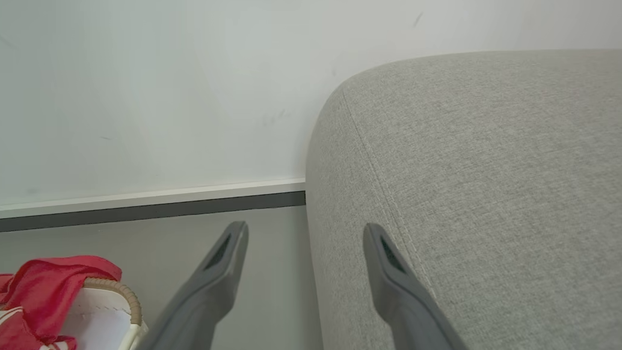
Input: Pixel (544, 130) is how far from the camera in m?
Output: about 0.187 meters
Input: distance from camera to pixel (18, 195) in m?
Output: about 0.554 meters
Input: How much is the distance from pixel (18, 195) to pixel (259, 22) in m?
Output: about 0.580 meters
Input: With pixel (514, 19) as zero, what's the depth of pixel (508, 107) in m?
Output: about -0.250 meters
